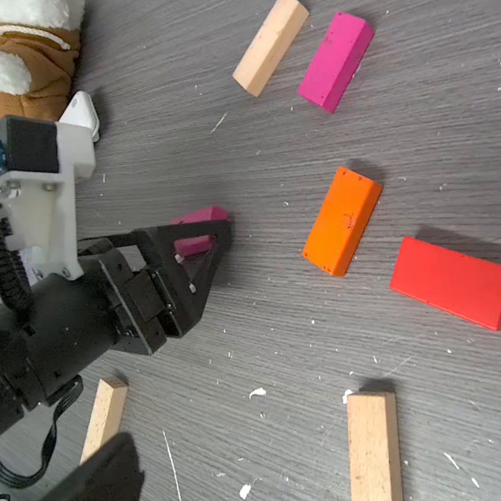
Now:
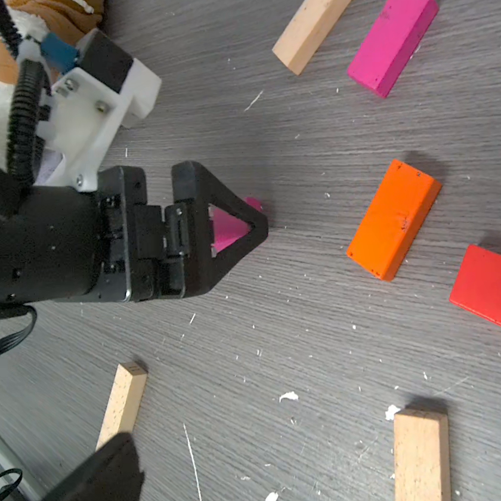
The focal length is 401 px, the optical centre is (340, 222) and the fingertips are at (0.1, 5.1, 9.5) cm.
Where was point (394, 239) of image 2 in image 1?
[343, 239]
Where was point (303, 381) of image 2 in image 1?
[270, 376]
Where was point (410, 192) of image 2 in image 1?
[354, 196]
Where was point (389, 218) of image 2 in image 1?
[338, 220]
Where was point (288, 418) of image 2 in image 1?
[258, 413]
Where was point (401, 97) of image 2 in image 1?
[346, 111]
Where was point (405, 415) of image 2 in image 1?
[356, 395]
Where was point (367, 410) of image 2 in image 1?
[327, 396]
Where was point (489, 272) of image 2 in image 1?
[423, 261]
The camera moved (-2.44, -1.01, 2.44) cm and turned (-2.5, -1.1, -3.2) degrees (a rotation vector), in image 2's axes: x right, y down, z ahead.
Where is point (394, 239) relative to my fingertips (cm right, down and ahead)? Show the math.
Match in image 1: (343, 239)
Lens distortion: small
Without the rotation = (343, 239) rotated by (2.5, 1.1, 3.2) degrees = (350, 222)
Parallax in x = 350 - 394 = -44 px
Pixels from centre = 350 - 340 = 10 px
Depth = (focal length * move right - pixels from centre * move ahead) / parallax = (401 * (-2.44) - 10 * 2.44) / (-44) = (-978.44 - 24.4) / (-44) = -1002.84 / (-44) = 22.8 cm
Right of the camera = (x - centre x) * depth / focal length = (394 - 340) * 22.8 / 401 = 3.1 cm
Down from the camera = (y - centre y) * depth / focal length = (239 - 222) * 22.8 / 401 = 1.0 cm
From the fingertips = (right, down, depth) - fingertips = (3.1, 1.0, 22.8) - (0.1, 5.1, 9.5) = (3.0, -4.1, 13.3) cm
Between the fingers? no
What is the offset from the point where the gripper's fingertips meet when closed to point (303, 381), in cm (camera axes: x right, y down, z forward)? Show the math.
Match in image 1: (270, 376)
Lens distortion: small
Without the rotation = (270, 376) rotated by (2.5, 1.1, 3.2) degrees = (271, 352)
Parallax in x = 271 - 303 = -32 px
Pixels from centre = 271 - 340 = -69 px
Depth = (focal length * move right - pixels from centre * move ahead) / parallax = (401 * (-2.44) - (-69) * 2.44) / (-32) = (-978.44 - (-168.36)) / (-32) = -810.08 / (-32) = 25.3 cm
Right of the camera ~ -2.3 cm
Down from the camera ~ 9.4 cm
From the fingertips = (right, down, depth) - fingertips = (-2.3, 9.4, 25.3) - (0.1, 5.1, 9.5) = (-2.4, 4.3, 15.8) cm
Between the fingers? no
